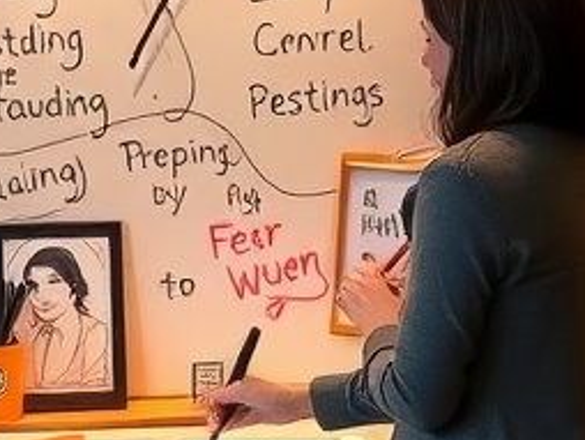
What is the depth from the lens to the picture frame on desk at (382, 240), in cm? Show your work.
Edges: (400, 151), (339, 337)
Actual size across the view ≈ 30.4 cm
Apparent size = √((400 - 339)² + (337 - 151)²) = 196 px
Focal length ≈ 1840 px
Depth = focal length × actual size / apparent size = 1840 × 30.4 / 196 = 285.4 cm
